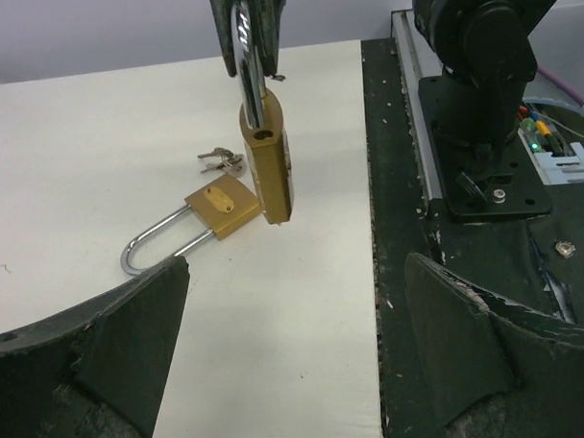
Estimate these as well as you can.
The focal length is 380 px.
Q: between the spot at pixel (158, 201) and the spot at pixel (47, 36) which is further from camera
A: spot at pixel (47, 36)
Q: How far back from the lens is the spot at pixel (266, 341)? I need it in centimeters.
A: 23.7
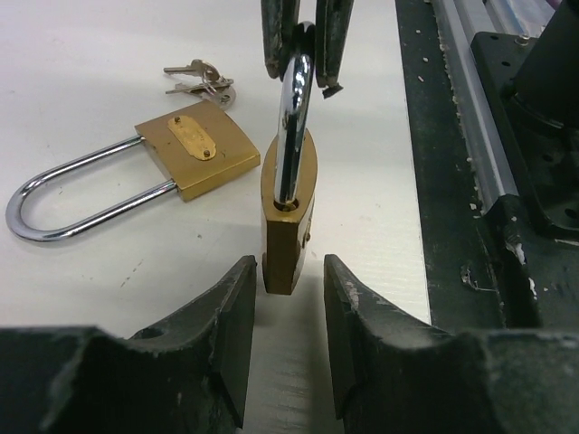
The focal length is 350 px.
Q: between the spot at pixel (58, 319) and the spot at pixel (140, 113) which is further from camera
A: spot at pixel (140, 113)
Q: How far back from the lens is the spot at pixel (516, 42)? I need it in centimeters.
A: 27.7
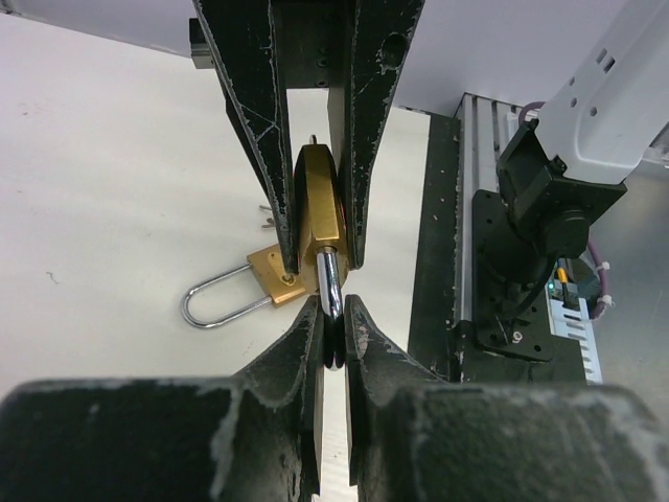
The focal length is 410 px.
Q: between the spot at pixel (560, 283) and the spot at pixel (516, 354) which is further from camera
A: spot at pixel (560, 283)
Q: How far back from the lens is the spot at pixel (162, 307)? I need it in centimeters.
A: 33.8
